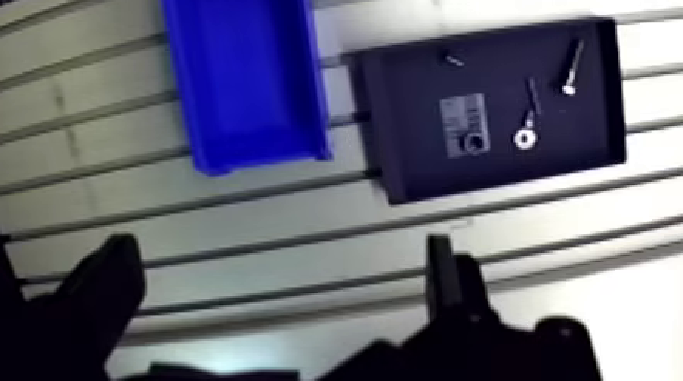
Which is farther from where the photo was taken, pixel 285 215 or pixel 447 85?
pixel 285 215

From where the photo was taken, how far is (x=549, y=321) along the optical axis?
0.118 m

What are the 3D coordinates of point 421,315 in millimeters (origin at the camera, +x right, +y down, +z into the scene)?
(73, 117, 540)

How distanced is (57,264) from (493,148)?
17.11 inches

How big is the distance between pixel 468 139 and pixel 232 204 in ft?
0.697

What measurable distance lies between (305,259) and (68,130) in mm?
251

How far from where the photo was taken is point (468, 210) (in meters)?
0.517

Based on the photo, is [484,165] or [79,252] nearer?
[484,165]

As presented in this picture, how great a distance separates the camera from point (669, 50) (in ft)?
1.511

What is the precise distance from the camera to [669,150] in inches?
19.26

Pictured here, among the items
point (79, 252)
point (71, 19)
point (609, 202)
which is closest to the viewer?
point (71, 19)

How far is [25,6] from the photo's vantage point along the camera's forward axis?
18.62 inches

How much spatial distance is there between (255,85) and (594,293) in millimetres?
368

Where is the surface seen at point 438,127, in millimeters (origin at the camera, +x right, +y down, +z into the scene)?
(80, -52, 486)

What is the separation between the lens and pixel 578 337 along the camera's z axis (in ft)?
0.367

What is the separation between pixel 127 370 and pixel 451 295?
20.86 inches

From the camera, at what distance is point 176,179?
1.692 ft

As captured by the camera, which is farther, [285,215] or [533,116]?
[285,215]

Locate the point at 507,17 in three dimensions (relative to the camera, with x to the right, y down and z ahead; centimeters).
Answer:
(13.6, -14.3, 46.1)

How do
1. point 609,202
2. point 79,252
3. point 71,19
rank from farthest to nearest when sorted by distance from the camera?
point 79,252
point 609,202
point 71,19

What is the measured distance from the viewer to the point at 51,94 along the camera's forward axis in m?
0.495

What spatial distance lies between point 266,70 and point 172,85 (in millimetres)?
84

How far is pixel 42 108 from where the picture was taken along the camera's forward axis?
499 mm
